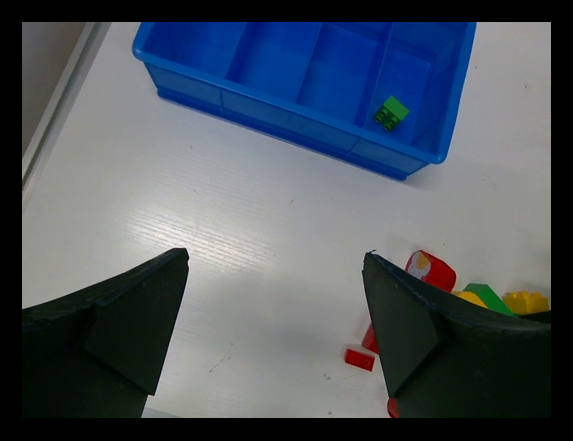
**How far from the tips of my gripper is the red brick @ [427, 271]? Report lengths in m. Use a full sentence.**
The distance separating the red brick @ [427, 271] from the fingertips is 0.265 m.

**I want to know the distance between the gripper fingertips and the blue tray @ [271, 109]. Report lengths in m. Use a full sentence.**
From the end effector fingertips to the blue tray @ [271, 109] it is 0.243 m.

